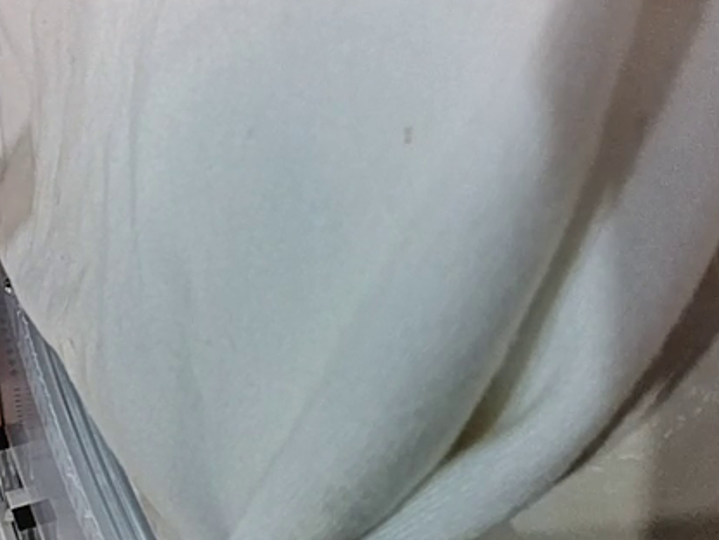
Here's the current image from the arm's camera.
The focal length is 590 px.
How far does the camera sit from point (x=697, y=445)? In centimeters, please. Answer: 4.9 centimeters
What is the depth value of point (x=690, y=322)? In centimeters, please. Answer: 4.9 centimeters
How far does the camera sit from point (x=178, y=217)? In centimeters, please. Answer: 10.6 centimeters
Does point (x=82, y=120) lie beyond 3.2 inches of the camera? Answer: Yes
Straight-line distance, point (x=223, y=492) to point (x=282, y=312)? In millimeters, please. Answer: 40 millimeters
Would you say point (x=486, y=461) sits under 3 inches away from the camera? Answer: Yes
